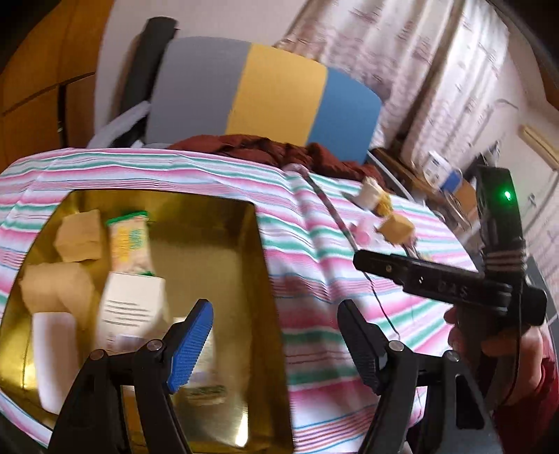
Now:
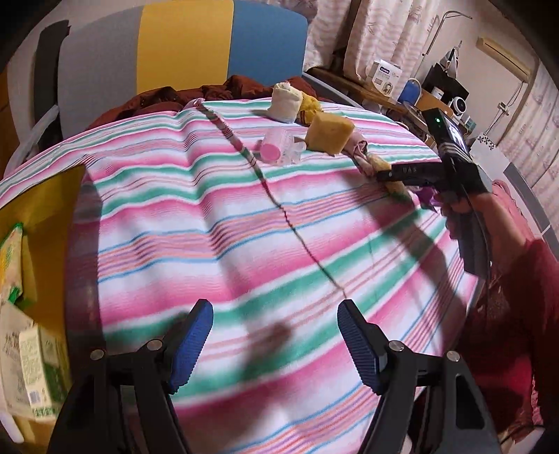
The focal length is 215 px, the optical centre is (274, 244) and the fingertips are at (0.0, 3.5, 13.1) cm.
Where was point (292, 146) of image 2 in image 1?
[374, 235]
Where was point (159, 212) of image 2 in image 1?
[298, 261]
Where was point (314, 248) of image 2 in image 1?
[385, 308]
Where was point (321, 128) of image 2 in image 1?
[393, 225]
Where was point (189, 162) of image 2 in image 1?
[307, 227]
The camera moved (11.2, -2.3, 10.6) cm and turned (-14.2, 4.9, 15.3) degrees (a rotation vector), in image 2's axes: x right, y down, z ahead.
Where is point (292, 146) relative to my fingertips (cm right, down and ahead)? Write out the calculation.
Same point in image 1: (374, 235)
Lens distortion: too large to triangulate
Depth by eye ~ 26.5 cm
Right of the camera ~ 2.4 cm
Down from the camera ~ -13.1 cm
Offset = (right, down, depth) - fingertips = (2.4, -13.1, 26.5) - (0.0, 3.5, 13.1) = (2.4, -16.6, 13.4) cm
If I closed now, would that point be between the fingertips? no
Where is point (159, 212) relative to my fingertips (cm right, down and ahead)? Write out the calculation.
Same point in image 1: (298, 261)
Lens distortion: too large to triangulate
Depth by eye ~ 18.0 cm
Right of the camera ~ -10.8 cm
Down from the camera ~ -2.9 cm
Offset = (right, down, depth) - fingertips = (-10.8, -2.9, 18.0) - (0.0, 3.5, 13.1) = (-10.8, -6.4, 4.9) cm
If I closed now, would that point be between the fingertips? no
